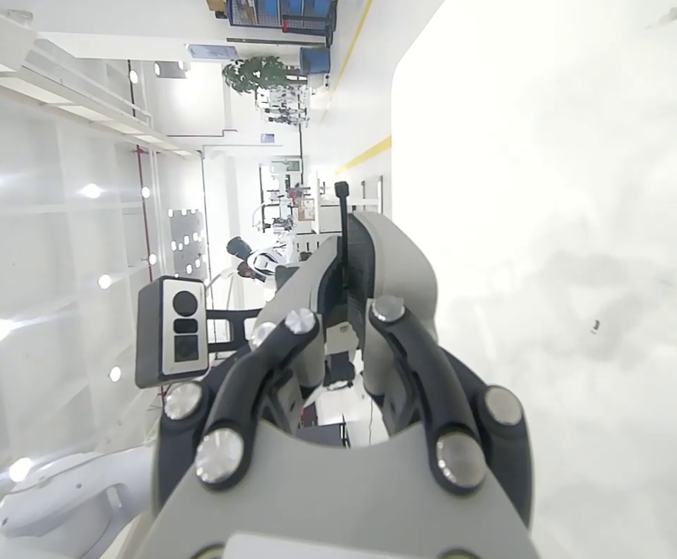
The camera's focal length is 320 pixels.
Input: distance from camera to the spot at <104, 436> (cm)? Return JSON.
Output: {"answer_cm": 525.8}
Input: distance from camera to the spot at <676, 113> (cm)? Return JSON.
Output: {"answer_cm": 16.9}
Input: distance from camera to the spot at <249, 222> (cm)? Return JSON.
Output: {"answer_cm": 695.6}
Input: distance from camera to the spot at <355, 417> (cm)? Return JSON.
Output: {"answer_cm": 466.3}
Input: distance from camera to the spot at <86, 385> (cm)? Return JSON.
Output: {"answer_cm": 504.2}
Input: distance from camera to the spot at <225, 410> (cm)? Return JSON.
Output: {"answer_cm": 7.1}
